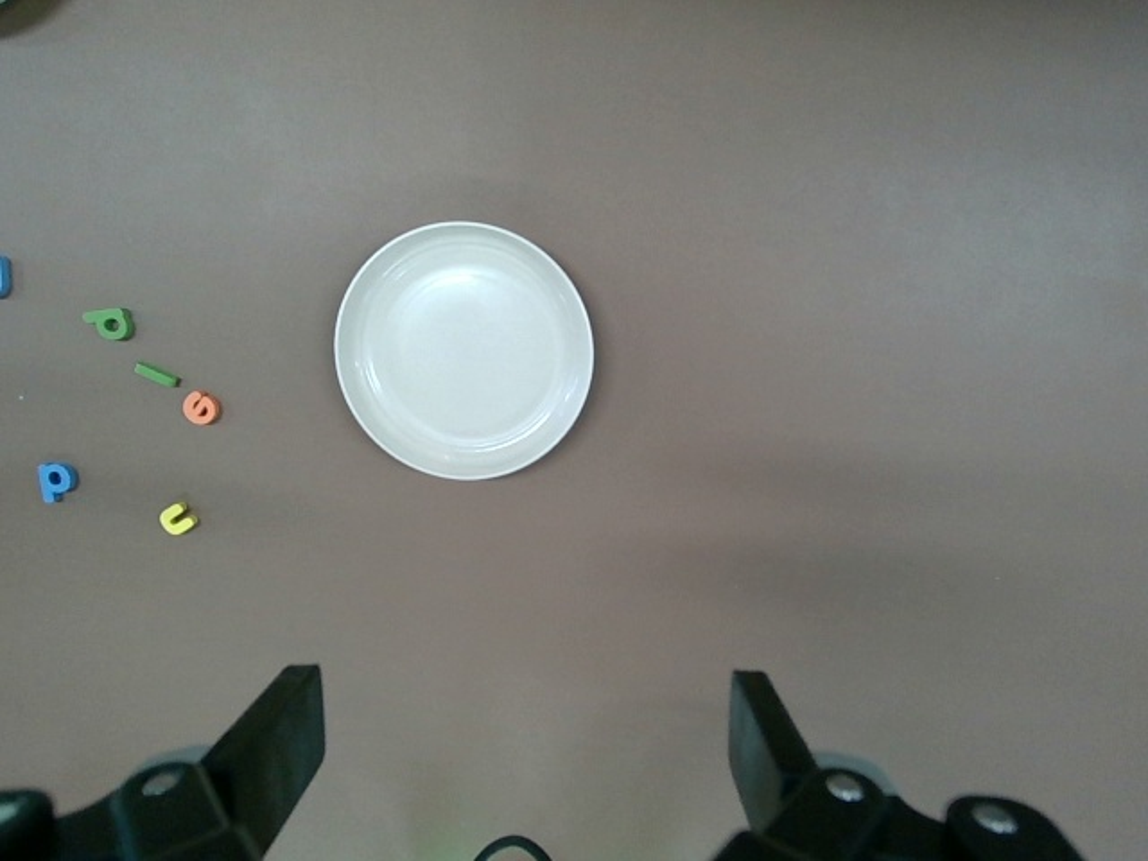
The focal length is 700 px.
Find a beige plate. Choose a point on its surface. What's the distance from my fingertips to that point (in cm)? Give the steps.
Where the fingertips would meet: pixel (532, 686), depth ≈ 16.4 cm
Beige plate: pixel (467, 350), depth ≈ 55.2 cm
Ahead = object depth − fingertip depth = 55.2 − 16.4 = 38.8 cm
Right of the fingertips ≈ -7.8 cm
Down from the fingertips ≈ -12.5 cm
Distance = √(ahead² + right² + down²) = √(38.8² + (-7.8)² + (-12.5)²) = 41.5 cm
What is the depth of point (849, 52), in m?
0.512
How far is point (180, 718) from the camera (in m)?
0.631
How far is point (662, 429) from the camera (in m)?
0.574
